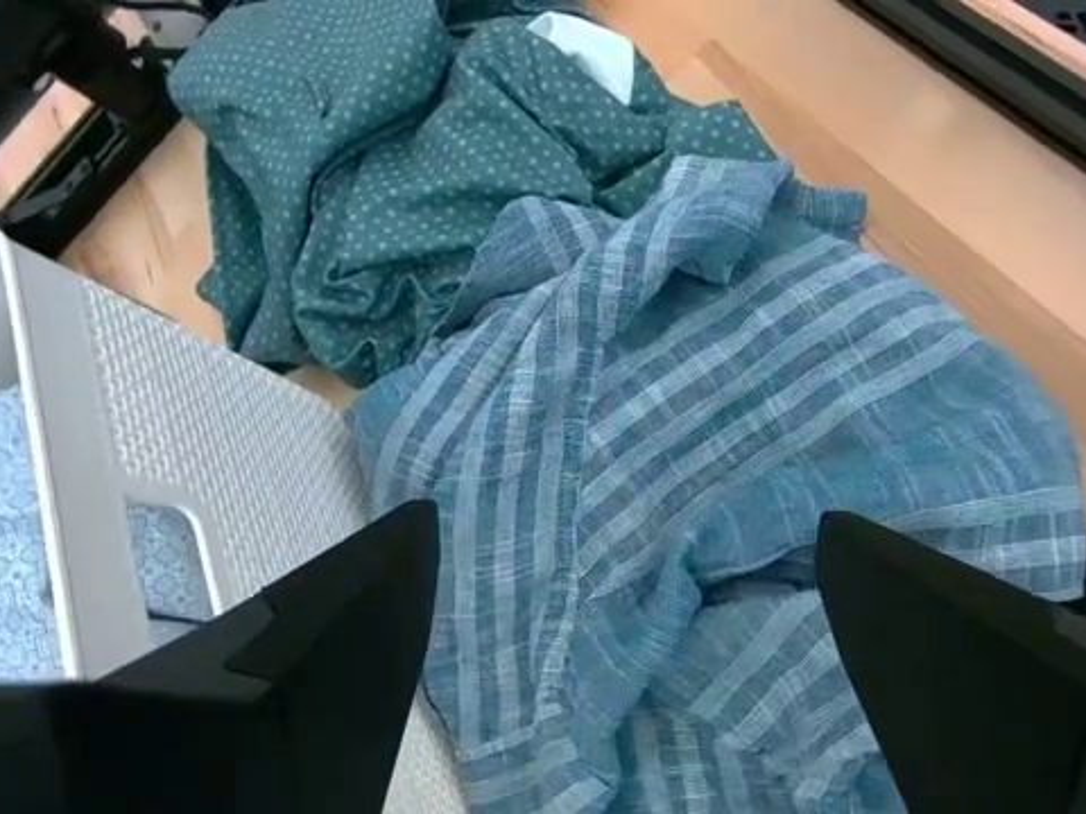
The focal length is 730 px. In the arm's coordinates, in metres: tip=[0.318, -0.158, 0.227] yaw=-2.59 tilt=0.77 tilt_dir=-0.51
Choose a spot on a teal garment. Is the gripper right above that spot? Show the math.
Teal garment: pixel (388, 127)
Spot straight below the gripper: (825, 599)
Offset right in the image ≈ -0.174 m
Offset up in the image ≈ 0.228 m
Image right, in the arm's axes = (cos(yaw), sin(yaw)) = (cos(-2.59), sin(-2.59)) = (-0.852, -0.524)
Image up, in the arm's axes = (-sin(yaw), cos(yaw)) = (0.524, -0.852)
Move = offset right × image right + offset up × image up = -0.174 × (-0.852, -0.524) + 0.228 × (0.524, -0.852) = (0.268, -0.103) m
Target = tip + move = (0.318, -0.158) + (0.268, -0.103) = (0.586, -0.261) m
Distance to move = √(0.268² + (-0.103)²) = 0.287 m
Lined up (within 0.02 m)? 0.287 ≥ 0.02, so no
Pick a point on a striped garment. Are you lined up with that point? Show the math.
Striped garment: pixel (693, 380)
Spot straight below the gripper: (825, 599)
Offset right in the image ≈ -0.035 m
Offset up in the image ≈ 0.083 m
Image right, in the arm's axes = (cos(yaw), sin(yaw)) = (cos(-2.59), sin(-2.59)) = (-0.852, -0.524)
Image up, in the arm's axes = (-sin(yaw), cos(yaw)) = (0.524, -0.852)
Move = offset right × image right + offset up × image up = -0.035 × (-0.852, -0.524) + 0.083 × (0.524, -0.852) = (0.073, -0.052) m
Target = tip + move = (0.318, -0.158) + (0.073, -0.052) = (0.391, -0.210) m
Distance to move = √(0.073² + (-0.052)²) = 0.090 m
Lined up (within 0.02 m)? 0.090 ≥ 0.02, so no
